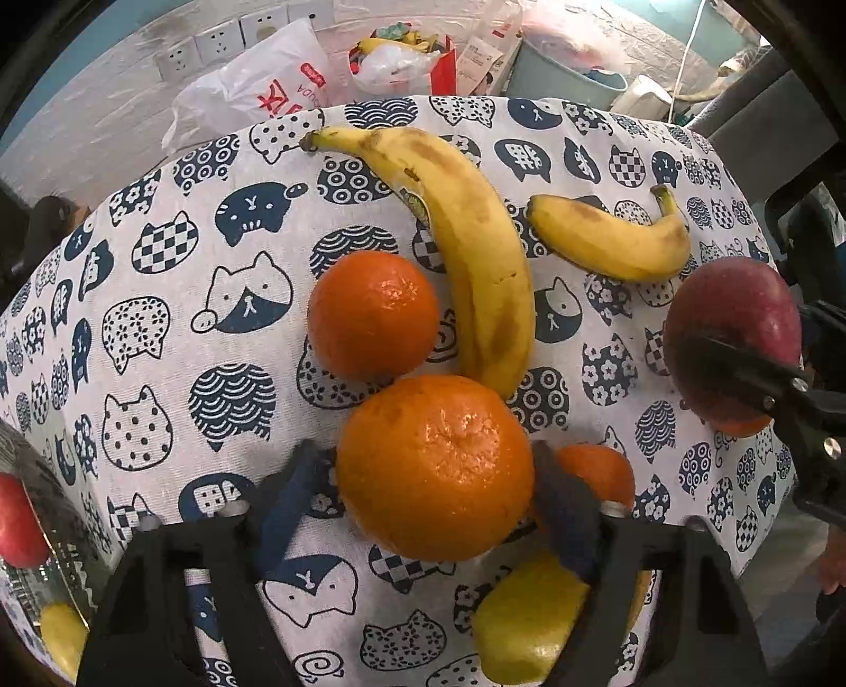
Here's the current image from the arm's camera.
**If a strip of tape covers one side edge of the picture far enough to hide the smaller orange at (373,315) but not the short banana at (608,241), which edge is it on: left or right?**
left

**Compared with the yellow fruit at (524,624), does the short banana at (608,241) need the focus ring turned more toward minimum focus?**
no

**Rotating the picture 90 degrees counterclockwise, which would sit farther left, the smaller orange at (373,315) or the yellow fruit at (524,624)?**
the smaller orange

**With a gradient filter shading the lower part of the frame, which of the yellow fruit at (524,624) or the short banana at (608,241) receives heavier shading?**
the yellow fruit

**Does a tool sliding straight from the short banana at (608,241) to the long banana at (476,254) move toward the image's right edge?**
no

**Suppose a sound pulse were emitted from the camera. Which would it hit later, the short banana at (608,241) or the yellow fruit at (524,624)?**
the short banana

